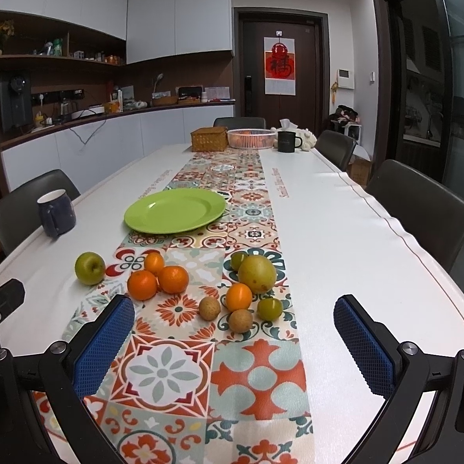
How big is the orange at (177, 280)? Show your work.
Real size ≈ 3.9 cm
Edges: (158, 280), (189, 280)
Size in the image = 189 − 158 = 31 px
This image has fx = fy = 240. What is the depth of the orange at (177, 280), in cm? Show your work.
Distance from the camera = focal length × real size ÷ size in the image = 240 × 3.9 ÷ 31 = 30.2 cm
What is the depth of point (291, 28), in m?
1.927
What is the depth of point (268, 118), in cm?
245.1
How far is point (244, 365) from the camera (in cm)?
21.4
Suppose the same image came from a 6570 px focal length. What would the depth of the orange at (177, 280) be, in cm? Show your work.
Distance from the camera = focal length × real size ÷ size in the image = 6570 × 3.9 ÷ 31 = 826.5 cm
